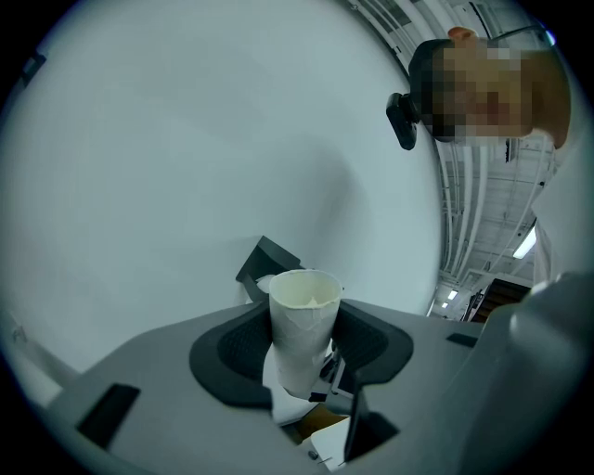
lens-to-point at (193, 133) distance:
15.9cm.
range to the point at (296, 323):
7.5cm.
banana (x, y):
Not visible.
